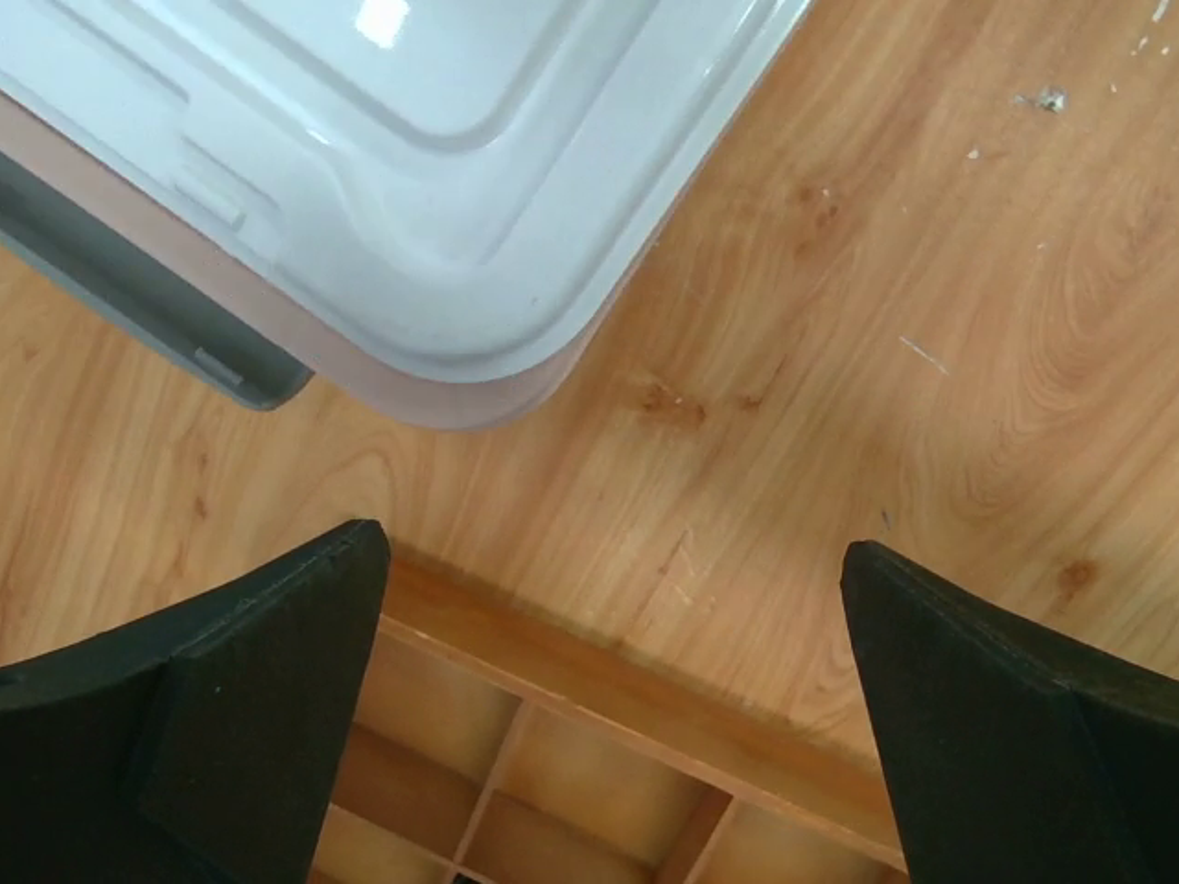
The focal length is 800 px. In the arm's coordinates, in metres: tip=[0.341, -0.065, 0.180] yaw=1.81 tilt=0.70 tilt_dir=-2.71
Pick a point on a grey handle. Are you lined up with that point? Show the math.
Grey handle: at (50, 231)
Going straight down, the gripper lands at: (686, 421)
Error right in the picture ≈ -0.146 m
Error up in the picture ≈ 0.061 m
Picture right, in the arm's axes = (cos(yaw), sin(yaw)) = (cos(1.81), sin(1.81)) = (-0.237, 0.972)
Picture up, in the arm's axes = (-sin(yaw), cos(yaw)) = (-0.972, -0.237)
Move = error right × picture right + error up × picture up = -0.146 × (-0.237, 0.972) + 0.061 × (-0.972, -0.237) = (-0.025, -0.156) m
Target = tip + move = (0.341, -0.065) + (-0.025, -0.156) = (0.316, -0.221) m
Distance to move = √((-0.025)² + (-0.156)²) = 0.158 m
Lined up (within 0.02 m)? 0.158 ≥ 0.02, so no
